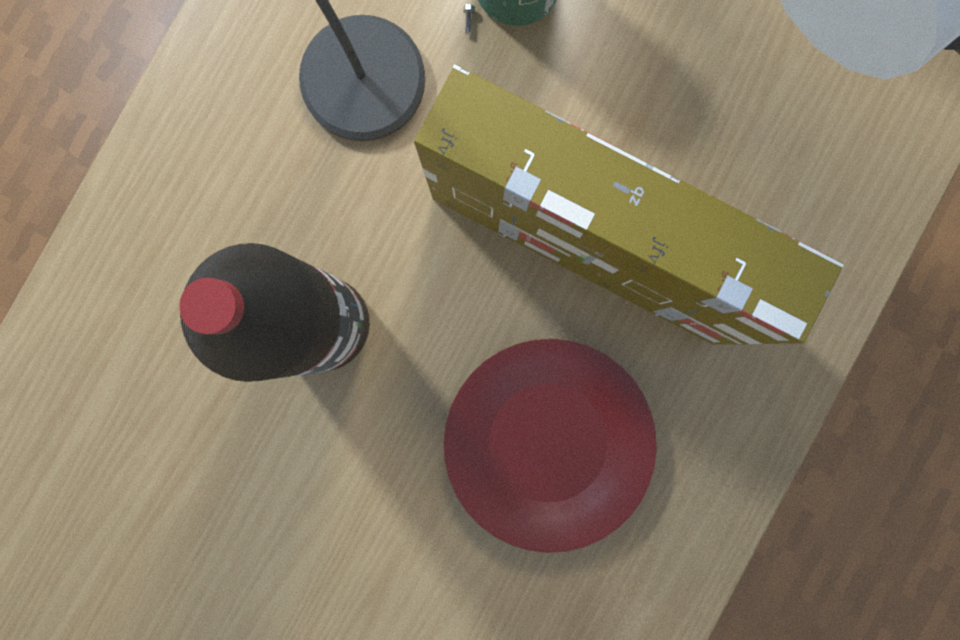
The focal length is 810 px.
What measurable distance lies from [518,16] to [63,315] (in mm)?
497

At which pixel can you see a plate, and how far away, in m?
(550, 445), 0.734 m

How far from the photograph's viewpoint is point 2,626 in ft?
2.404

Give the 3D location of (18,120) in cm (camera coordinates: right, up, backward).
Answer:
(-89.6, 38.7, -156.6)

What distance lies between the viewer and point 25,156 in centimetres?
156.3

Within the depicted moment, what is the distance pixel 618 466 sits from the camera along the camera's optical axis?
0.728 m

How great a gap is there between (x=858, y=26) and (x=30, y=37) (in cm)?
165.4

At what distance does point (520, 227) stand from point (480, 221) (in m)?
0.084

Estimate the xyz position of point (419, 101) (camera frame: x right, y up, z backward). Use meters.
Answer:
(-0.055, 0.199, -0.736)

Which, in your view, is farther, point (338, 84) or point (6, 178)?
point (6, 178)

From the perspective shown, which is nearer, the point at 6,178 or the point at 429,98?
the point at 429,98

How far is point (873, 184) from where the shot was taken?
2.446ft

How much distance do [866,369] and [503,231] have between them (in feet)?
3.650

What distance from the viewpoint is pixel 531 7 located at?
2.324ft

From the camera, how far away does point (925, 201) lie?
0.745m

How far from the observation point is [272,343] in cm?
48.2

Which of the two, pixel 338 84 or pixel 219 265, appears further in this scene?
pixel 338 84

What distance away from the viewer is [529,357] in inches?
28.53
